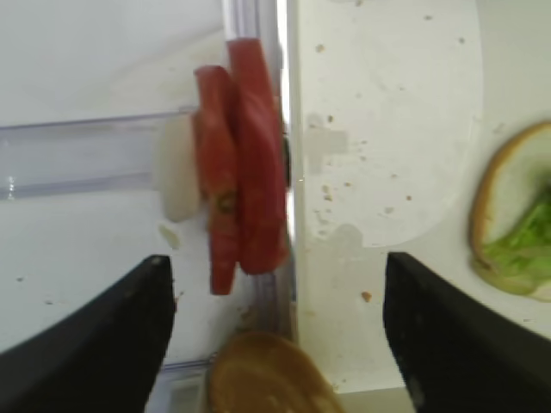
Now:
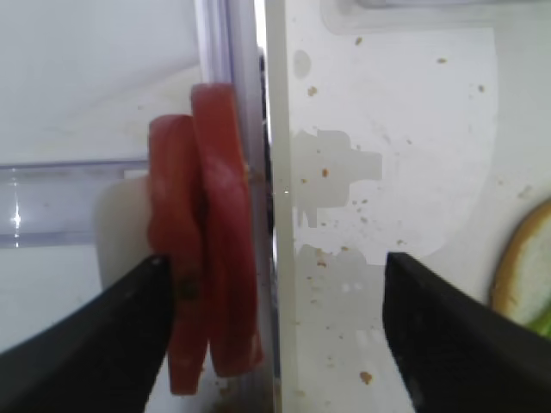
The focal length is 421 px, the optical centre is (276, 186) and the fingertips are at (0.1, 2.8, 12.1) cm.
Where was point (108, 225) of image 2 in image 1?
[167, 150]
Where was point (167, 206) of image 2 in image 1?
[214, 133]
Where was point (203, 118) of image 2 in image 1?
[240, 63]
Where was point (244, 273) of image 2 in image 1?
[274, 183]
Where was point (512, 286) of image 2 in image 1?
[489, 207]
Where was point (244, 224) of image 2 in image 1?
[273, 142]
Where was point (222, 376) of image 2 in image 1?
[253, 274]
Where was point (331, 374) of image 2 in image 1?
[336, 296]
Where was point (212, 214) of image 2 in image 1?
[246, 141]
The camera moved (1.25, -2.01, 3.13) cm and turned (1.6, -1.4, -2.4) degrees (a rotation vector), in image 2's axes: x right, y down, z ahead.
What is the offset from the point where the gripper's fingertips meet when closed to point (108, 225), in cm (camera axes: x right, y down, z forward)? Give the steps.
Match in image 1: (167, 150)
Lens distortion: small
Without the rotation = (167, 150) rotated by (-1.6, 1.4, 2.4) degrees = (179, 158)
Parallax in x = 179 - 108 = 71 px
Pixels from centre = 179 - 276 = -97 px
Depth = (focal length · move right - pixels from centre · move ahead) / parallax = (421 · 1.25 - (-97) · 3.13) / 71 = (526.25 - (-303.61)) / 71 = 829.86 / 71 = 11.7 cm
Right of the camera = (x - centre x) · depth / focal length = (108 - 276) · 11.7 / 421 = -4.7 cm
Down from the camera = (y - centre y) · depth / focal length = (225 - 186) · 11.7 / 421 = 1.1 cm
From the fingertips = (right, down, depth) - fingertips = (-4.7, 1.1, 11.7) - (0.1, 2.8, 12.1) = (-4.8, -1.7, -0.4) cm
Between the fingers? maybe
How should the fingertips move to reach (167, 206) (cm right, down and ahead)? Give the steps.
Match in image 1: (214, 133)
Lens distortion: small
Without the rotation = (214, 133) rotated by (-1.6, 1.4, 2.4) degrees = (227, 143)
Parallax in y = 143 - 206 = -63 px
Pixels from centre = 143 - 186 = -43 px
Depth = (focal length · move down - pixels from centre · move ahead) / parallax = (421 · (-2.01) - (-43) · 3.13) / (-63) = (-846.21 - (-134.59)) / (-63) = -711.62 / (-63) = 11.3 cm
Right of the camera = (x - centre x) · depth / focal length = (167 - 276) · 11.3 / 421 = -2.9 cm
Down from the camera = (y - centre y) · depth / focal length = (206 - 186) · 11.3 / 421 = 0.5 cm
From the fingertips = (right, down, depth) - fingertips = (-2.9, 0.5, 11.3) - (0.1, 2.8, 12.1) = (-3.0, -2.3, -0.8) cm
Between the fingers? no
